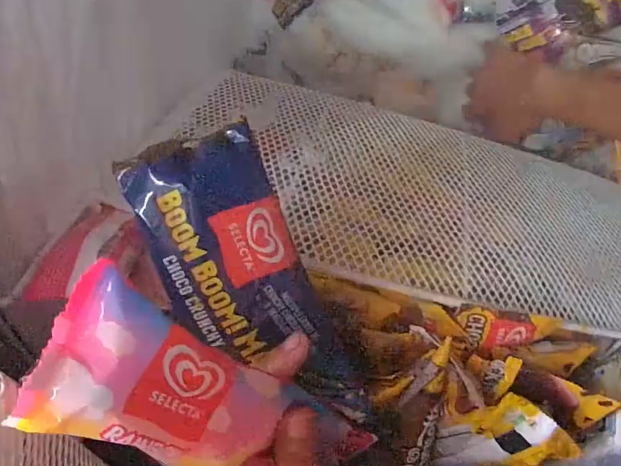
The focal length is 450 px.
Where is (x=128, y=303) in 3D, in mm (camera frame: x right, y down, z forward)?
(-49, 19, 110)

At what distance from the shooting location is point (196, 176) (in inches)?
6.92

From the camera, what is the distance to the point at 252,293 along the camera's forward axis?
0.183 m

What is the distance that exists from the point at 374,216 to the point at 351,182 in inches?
1.47

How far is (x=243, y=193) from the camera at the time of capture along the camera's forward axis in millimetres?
181

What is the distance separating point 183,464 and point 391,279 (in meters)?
0.172

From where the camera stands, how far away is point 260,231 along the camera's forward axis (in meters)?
0.183

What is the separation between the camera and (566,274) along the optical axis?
0.949 feet

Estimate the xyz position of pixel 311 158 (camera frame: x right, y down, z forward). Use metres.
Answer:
(0.000, -0.057, 0.339)

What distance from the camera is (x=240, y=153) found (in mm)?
181

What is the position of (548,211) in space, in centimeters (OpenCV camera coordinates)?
(20.5, -1.6, 34.5)

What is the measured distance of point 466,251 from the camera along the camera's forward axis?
0.294 metres

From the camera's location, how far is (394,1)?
0.461 meters

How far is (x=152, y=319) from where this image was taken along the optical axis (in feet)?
0.374
